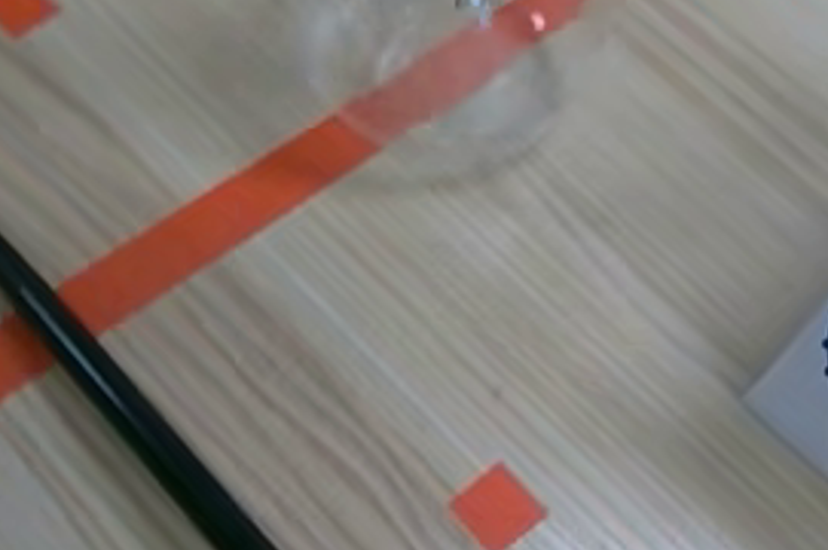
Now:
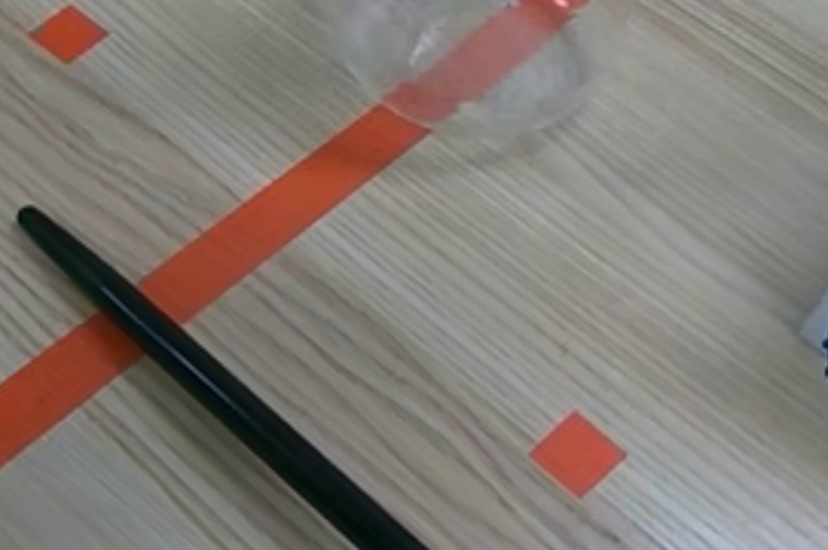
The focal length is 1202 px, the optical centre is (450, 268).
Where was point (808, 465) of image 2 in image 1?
[732, 541]
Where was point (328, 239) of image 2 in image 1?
[264, 254]
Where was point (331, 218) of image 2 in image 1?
[270, 232]
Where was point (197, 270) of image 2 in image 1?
[123, 276]
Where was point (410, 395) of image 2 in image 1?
[331, 431]
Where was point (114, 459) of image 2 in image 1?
[14, 474]
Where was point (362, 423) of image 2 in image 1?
[277, 456]
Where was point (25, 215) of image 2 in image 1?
out of view
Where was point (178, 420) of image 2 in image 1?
[86, 437]
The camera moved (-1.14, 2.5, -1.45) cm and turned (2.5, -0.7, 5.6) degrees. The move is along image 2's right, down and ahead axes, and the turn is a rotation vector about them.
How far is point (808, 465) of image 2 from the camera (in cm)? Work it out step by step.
Match in image 1: (732, 541)
Lens distortion: small
Corrected for the turn = (732, 541) rotated by (-2.5, 0.7, -5.6) degrees = (779, 567)
Disparity in y = 567 − 465 = 102 px
Pixels from centre = 567 − 268 = 299 px
Depth = (focal length × move down − pixels from centre × move ahead) ÷ disparity = (1202 × 2.5 − 299 × (-1.45)) ÷ 102 = (3005 − (-433.55)) ÷ 102 = 3438.55 ÷ 102 = 33.7 cm
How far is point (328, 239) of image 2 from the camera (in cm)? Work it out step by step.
Match in image 1: (264, 254)
Lens distortion: small
Corrected for the turn = (264, 254) rotated by (-2.5, 0.7, -5.6) degrees = (281, 324)
Disparity in y = 324 − 239 = 85 px
Pixels from centre = 324 − 268 = 56 px
Depth = (focal length × move down − pixels from centre × move ahead) ÷ disparity = (1202 × 2.5 − 56 × (-1.45)) ÷ 85 = (3005 − (-81.2)) ÷ 85 = 3086.2 ÷ 85 = 36.3 cm
